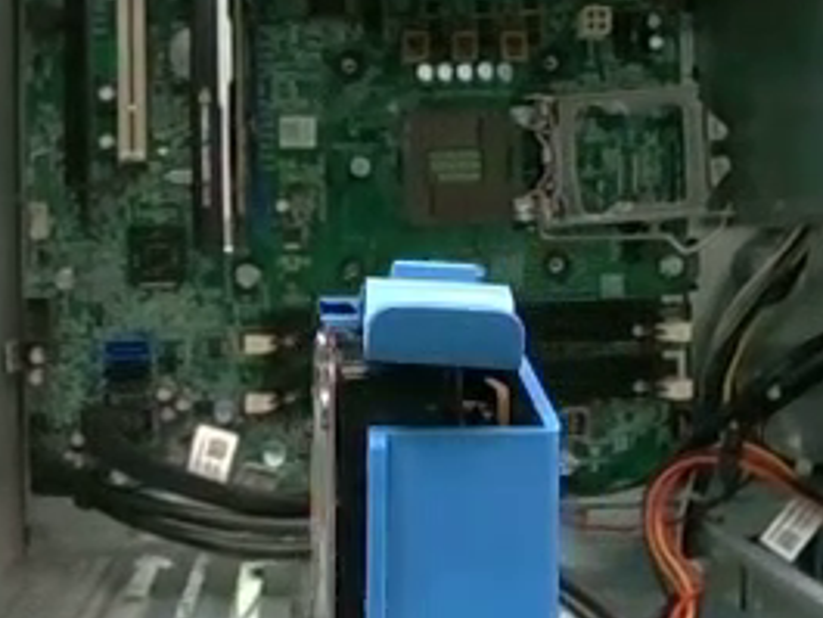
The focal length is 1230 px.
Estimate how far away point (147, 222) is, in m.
0.448
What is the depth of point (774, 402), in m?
0.452
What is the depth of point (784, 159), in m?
0.384
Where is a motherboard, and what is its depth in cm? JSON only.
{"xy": [299, 79], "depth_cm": 45.3}
